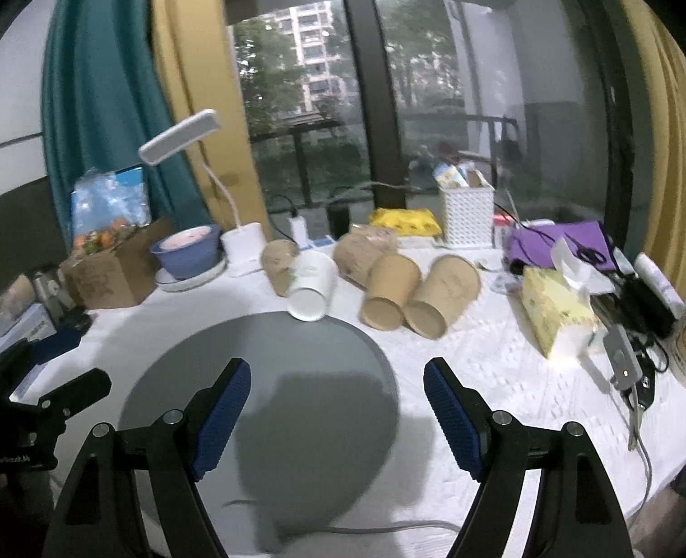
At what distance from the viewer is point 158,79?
1.209ft

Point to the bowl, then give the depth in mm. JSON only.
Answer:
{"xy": [188, 252], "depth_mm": 482}

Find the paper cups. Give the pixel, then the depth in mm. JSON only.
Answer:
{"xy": [424, 291], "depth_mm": 287}

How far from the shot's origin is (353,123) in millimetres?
598

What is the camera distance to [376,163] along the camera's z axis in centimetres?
57.7

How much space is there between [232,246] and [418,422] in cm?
49.1

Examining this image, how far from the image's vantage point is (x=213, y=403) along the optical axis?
7.7cm

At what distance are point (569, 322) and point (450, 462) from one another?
6.72 inches

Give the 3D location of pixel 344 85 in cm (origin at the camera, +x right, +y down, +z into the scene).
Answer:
(0.6, -46.3, 55.3)

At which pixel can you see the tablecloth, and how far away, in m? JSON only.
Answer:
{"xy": [499, 379], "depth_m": 0.222}

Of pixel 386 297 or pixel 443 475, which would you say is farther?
pixel 386 297

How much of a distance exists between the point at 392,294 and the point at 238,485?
24.4 centimetres

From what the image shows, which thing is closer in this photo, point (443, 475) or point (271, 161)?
point (443, 475)

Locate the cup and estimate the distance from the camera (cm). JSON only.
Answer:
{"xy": [312, 284], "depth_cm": 34.2}

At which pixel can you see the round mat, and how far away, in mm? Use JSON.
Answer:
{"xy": [260, 352], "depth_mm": 314}

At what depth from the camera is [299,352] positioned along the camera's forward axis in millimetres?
307

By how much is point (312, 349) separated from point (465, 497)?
22.3 centimetres

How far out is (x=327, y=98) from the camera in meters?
0.568

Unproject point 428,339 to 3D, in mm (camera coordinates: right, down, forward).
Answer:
(96, 67, 296)

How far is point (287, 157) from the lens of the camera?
2.083ft

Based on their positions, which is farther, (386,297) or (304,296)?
(304,296)

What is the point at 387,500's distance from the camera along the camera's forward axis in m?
0.146
